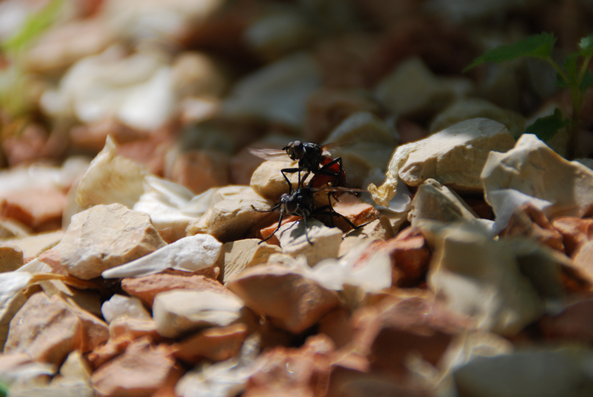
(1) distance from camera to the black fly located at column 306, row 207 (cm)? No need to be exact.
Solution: I'd estimate 7 centimetres.
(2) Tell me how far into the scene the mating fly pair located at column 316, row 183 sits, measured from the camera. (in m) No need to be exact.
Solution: Close to 0.08 metres.
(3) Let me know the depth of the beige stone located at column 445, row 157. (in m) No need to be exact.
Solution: Roughly 0.07 metres.
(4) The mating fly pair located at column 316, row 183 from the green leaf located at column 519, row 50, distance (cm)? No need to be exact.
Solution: My estimate is 3 centimetres.
